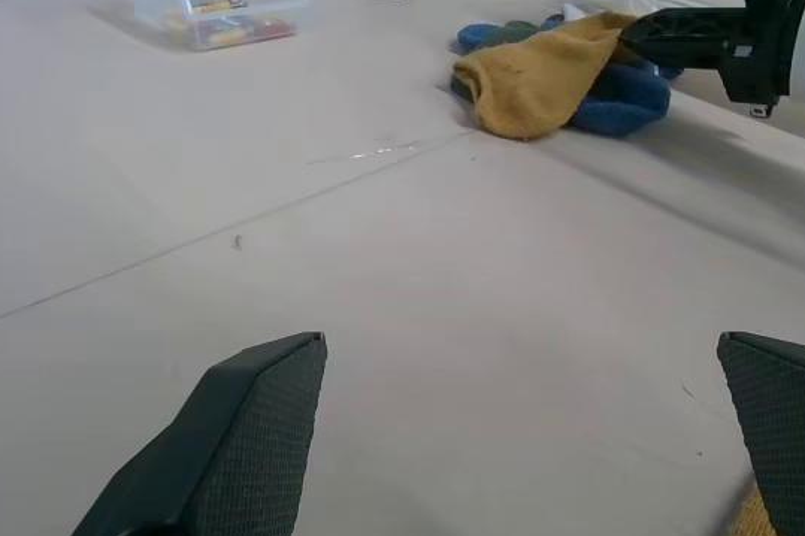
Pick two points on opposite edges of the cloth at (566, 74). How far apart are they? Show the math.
Real size ≈ 12.4 cm
Edges: (452, 79), (651, 72)
Apparent size = √((651 − 452)² + (79 − 72)²) = 199 px
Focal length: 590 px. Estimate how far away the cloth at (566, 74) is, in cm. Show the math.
Depth = focal length × real size / apparent size = 590 × 12.4 / 199 = 36.8 cm
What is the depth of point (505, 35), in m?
0.427
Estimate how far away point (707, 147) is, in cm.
35.1
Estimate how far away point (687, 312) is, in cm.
22.1
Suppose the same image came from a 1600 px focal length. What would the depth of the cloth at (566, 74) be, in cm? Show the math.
Depth = focal length × real size / apparent size = 1600 × 12.4 / 199 = 99.7 cm
